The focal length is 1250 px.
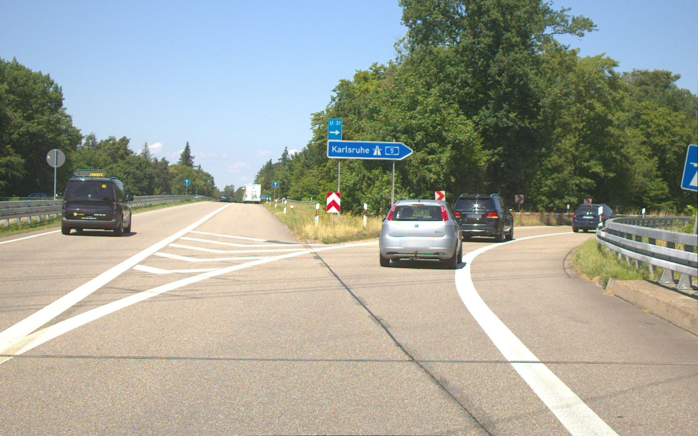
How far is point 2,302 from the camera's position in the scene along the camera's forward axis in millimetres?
16295

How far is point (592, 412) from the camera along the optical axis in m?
9.00

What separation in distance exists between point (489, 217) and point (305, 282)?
23.2 meters

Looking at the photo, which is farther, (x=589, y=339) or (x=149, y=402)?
(x=589, y=339)

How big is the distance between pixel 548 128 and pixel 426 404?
70.3m

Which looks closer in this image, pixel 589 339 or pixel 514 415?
pixel 514 415

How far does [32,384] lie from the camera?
9.80 metres

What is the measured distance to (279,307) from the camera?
1653cm

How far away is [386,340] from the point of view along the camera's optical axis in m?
13.1

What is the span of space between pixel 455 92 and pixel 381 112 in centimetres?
774

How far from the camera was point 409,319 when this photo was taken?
15.5 m

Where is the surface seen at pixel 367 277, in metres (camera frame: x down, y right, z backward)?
(1.16, 0.39, -23.02)

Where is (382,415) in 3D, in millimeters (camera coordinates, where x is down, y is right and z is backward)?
(1394, 247, -8665)

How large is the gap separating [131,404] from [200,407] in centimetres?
58

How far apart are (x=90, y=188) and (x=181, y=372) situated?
87.9ft

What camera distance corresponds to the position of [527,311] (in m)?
17.0

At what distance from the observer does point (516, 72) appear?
238ft

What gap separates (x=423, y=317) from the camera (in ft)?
51.6

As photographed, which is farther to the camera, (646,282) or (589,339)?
(646,282)

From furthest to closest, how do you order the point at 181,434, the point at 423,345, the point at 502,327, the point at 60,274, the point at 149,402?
the point at 60,274 → the point at 502,327 → the point at 423,345 → the point at 149,402 → the point at 181,434

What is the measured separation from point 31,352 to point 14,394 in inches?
94.0

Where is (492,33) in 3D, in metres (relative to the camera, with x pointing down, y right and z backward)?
(-10.55, 8.58, -73.27)

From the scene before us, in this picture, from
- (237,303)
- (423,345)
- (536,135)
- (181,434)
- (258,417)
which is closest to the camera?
(181,434)
